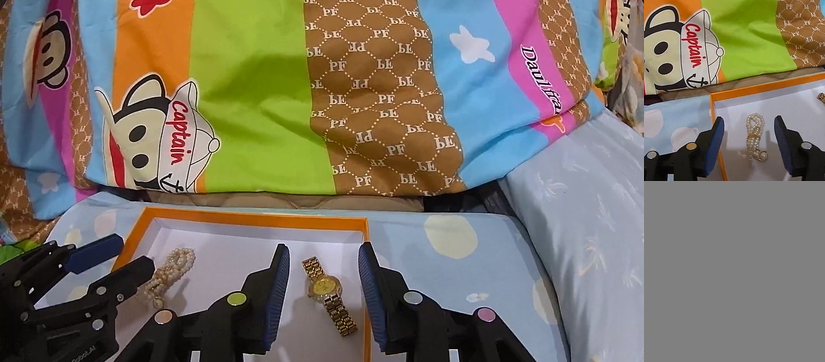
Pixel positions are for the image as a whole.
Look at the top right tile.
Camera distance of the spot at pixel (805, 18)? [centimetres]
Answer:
around 26.1 centimetres
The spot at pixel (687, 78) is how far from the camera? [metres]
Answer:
around 0.233 metres
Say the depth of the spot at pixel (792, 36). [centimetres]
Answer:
around 25.4 centimetres
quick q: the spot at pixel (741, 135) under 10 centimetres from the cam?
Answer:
nope
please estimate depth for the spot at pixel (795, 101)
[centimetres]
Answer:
around 18.9 centimetres
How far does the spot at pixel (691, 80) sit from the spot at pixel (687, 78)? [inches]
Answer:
around 0.3 inches
